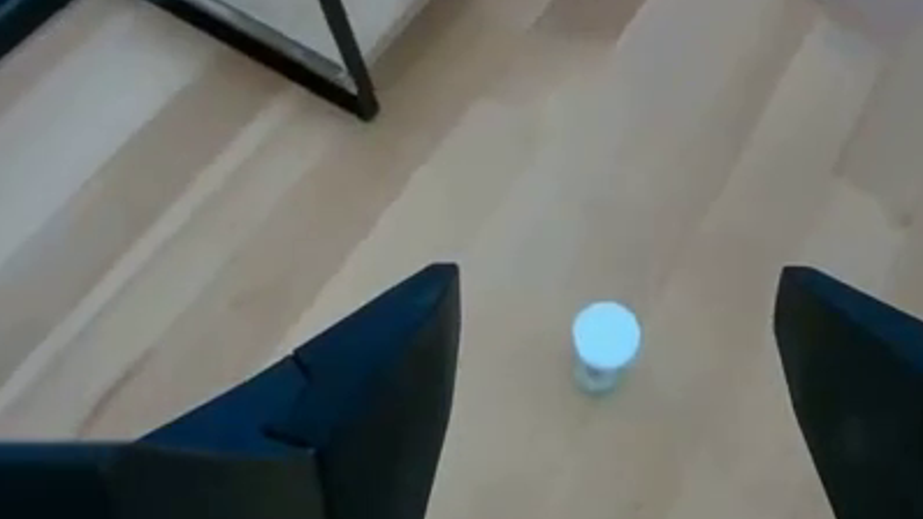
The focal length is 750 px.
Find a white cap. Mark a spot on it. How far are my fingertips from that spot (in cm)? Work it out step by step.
Where the fingertips would meet: pixel (619, 311), depth ≈ 11.0 cm
White cap: pixel (606, 327), depth ≈ 29.7 cm
Ahead = object depth - fingertip depth = 29.7 - 11.0 = 18.7 cm
Right of the fingertips ≈ 1.2 cm
Down from the fingertips ≈ 3.9 cm
Distance = √(ahead² + right² + down²) = √(18.7² + 1.2² + 3.9²) = 19.1 cm
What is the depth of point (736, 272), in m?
0.37
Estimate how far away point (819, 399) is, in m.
0.09
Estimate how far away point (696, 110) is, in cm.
41.9
